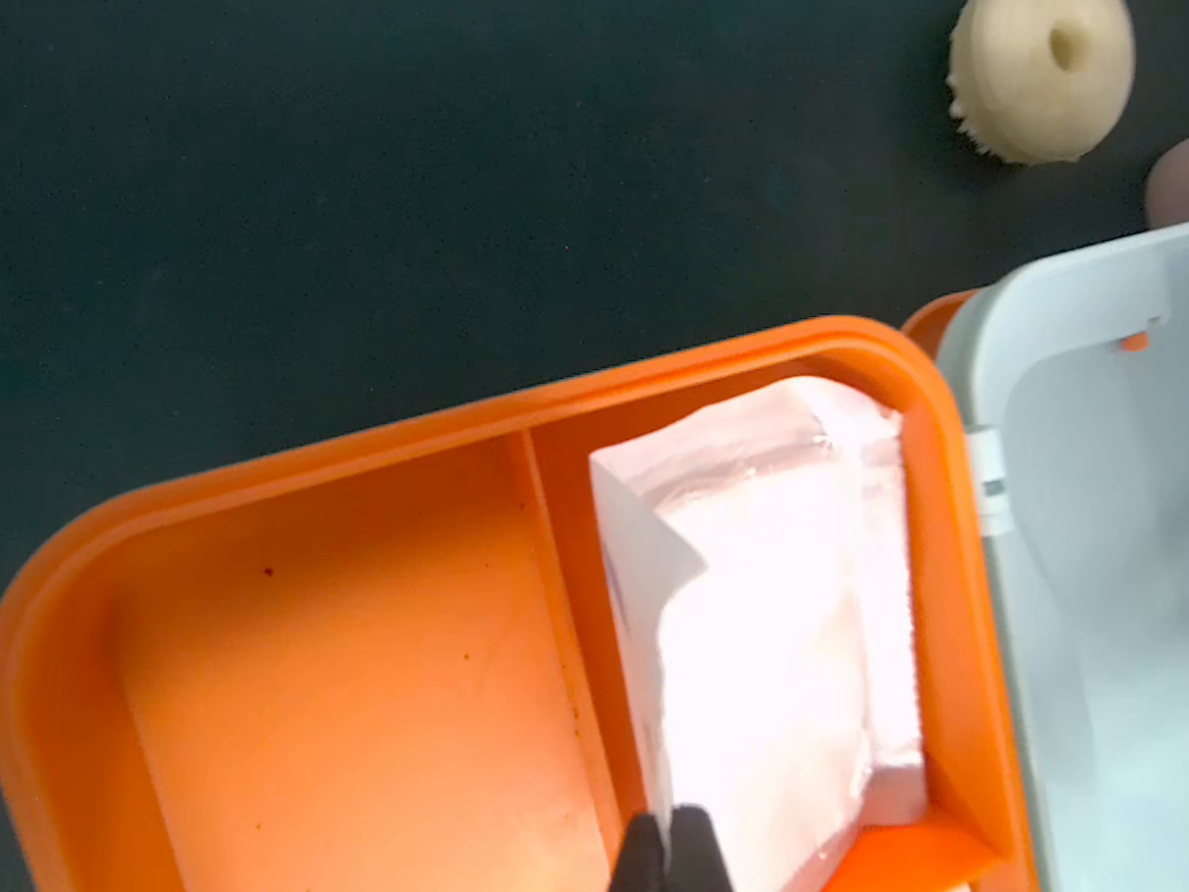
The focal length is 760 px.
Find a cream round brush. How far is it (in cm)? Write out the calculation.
Pixel: (1040, 50)
Opposite edges: (949, 55), (1135, 55)
Size in pixels = 1135 - 949 = 186 px
Physical size ≈ 6.7 cm
Distance = focal length · physical size / size in pixels = 760 · 6.7 / 186 = 27.4 cm
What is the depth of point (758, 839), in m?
0.14
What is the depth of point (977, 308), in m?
0.16
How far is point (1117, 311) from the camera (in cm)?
18.5
